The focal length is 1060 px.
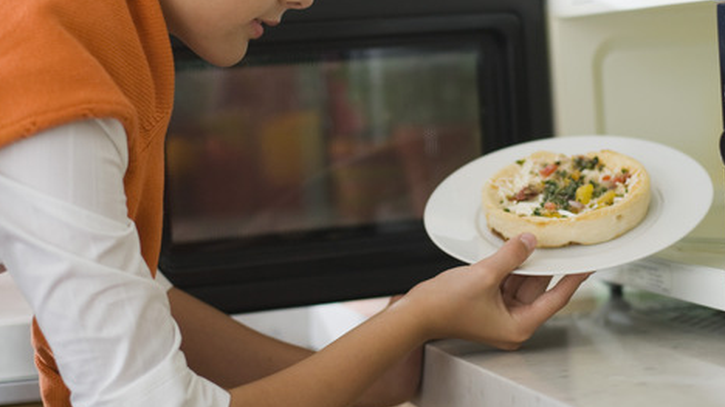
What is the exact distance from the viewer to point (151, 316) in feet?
2.26

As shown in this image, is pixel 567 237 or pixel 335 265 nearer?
pixel 567 237

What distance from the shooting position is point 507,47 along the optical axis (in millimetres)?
1111

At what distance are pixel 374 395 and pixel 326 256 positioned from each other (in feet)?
0.68

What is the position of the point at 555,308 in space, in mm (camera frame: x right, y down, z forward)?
(152, 83, 834)

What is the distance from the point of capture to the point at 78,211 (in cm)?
66

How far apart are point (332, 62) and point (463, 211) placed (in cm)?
25

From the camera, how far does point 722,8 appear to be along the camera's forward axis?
79cm

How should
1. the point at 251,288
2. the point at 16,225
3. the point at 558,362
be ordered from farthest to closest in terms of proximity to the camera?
the point at 251,288, the point at 558,362, the point at 16,225

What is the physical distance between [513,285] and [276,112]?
1.19 ft

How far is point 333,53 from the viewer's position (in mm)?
1119

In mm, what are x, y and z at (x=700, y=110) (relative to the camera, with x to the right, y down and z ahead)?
(364, -100, 1119)

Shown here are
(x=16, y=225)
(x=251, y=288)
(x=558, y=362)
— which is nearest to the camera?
(x=16, y=225)

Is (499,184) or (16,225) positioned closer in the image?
(16,225)

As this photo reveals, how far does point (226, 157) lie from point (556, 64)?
36 cm

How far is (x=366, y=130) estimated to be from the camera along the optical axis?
1166 millimetres

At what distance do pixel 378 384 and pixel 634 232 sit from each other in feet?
0.85

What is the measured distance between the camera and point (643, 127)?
45.0 inches

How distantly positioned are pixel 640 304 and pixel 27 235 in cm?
61

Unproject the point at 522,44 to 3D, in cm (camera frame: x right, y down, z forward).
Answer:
(17, -17, 111)

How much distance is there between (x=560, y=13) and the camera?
1078 millimetres

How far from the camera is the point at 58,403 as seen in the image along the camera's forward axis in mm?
937

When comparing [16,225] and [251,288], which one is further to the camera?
[251,288]
